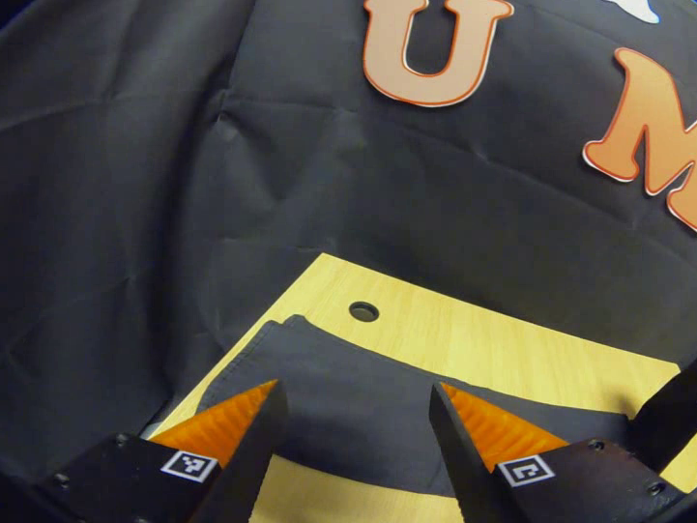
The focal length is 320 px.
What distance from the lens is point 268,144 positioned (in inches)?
24.48

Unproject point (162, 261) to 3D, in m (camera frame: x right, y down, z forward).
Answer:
(-0.439, 0.001, 0.639)

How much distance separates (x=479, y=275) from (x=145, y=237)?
2.333 ft

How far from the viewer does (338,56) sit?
0.483m

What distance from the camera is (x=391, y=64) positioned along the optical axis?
0.458 metres

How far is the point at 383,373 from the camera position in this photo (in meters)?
0.372

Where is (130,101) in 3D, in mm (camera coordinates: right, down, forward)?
(-392, -320, 377)

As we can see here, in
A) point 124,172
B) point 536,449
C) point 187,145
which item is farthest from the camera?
point 187,145

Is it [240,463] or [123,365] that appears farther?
[123,365]

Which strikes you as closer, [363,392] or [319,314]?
[363,392]

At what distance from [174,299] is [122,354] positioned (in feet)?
0.745

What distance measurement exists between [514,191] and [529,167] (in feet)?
0.192

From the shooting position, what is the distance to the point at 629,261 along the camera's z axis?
1.376 ft

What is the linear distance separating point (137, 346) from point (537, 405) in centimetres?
87.6

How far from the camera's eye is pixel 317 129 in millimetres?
581

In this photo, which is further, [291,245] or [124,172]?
[291,245]

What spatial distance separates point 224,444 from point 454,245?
57.2cm

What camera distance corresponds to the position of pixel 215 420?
3.99 inches

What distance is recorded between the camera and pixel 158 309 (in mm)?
680

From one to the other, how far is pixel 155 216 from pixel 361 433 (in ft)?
1.972

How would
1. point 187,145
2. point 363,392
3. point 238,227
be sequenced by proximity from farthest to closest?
point 238,227, point 187,145, point 363,392

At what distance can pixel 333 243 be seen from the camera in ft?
2.282

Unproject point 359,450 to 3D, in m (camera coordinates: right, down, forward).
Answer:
(0.008, 0.224, 0.267)
